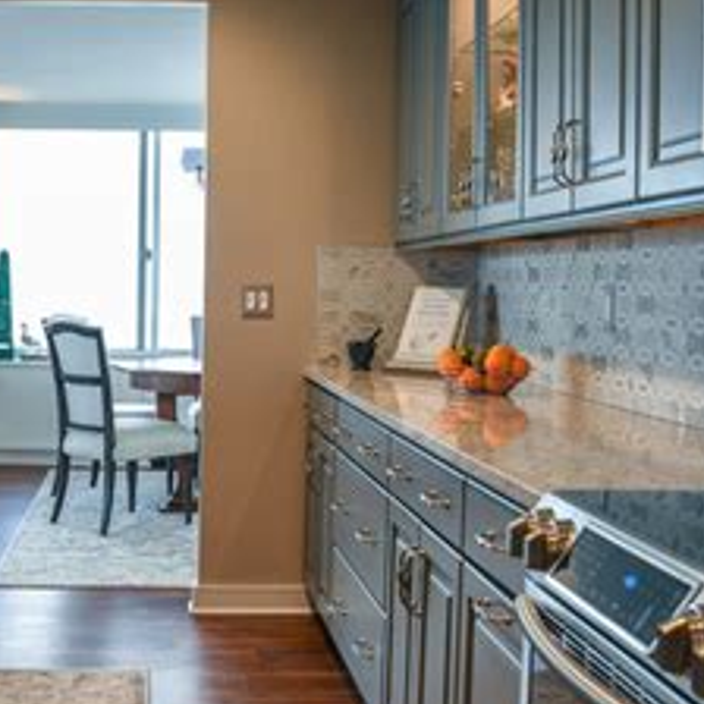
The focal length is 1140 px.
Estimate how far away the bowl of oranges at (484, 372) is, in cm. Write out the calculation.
Endpoints: (437, 372), (531, 365)
Physical size ≈ 25.6 cm
Size in the image = sqrt((531 - 437)^2 + (372 - 365)^2) = 94 px
Depth = focal length * physical size / size in the image = 1140 * 25.6 / 94 = 310.5 cm
